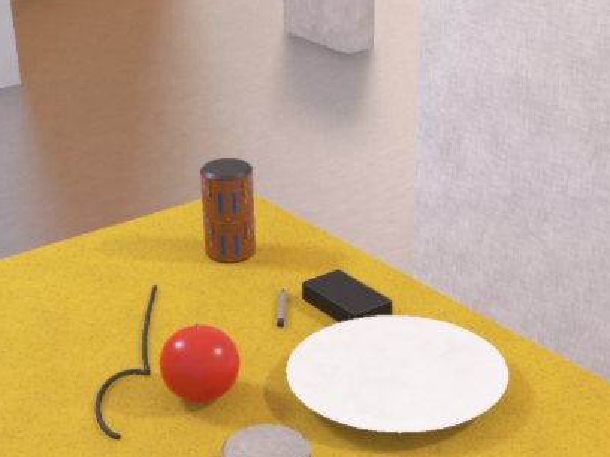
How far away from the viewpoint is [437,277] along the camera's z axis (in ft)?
6.723

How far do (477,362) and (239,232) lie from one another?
0.385m

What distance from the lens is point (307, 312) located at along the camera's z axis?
1440 millimetres

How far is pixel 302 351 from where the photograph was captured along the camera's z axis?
1.319 metres

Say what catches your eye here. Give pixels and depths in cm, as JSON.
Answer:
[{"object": "box", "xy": [344, 297], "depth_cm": 142.1}, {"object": "plate", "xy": [396, 374], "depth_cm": 130.5}]

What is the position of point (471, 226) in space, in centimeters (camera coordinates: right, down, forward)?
(26.6, -0.3, 194.4)

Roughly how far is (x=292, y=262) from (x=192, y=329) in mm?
331

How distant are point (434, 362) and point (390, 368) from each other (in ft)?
0.162

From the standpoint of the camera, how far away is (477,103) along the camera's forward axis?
1.859 meters

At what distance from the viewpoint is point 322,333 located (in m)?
1.351

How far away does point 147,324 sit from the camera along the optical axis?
4.623 ft

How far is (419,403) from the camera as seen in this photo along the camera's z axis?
1251 millimetres

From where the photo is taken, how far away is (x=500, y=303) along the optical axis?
6.361 ft

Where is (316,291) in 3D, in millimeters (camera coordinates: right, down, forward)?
(13, 75, 1440)

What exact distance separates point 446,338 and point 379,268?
0.710ft
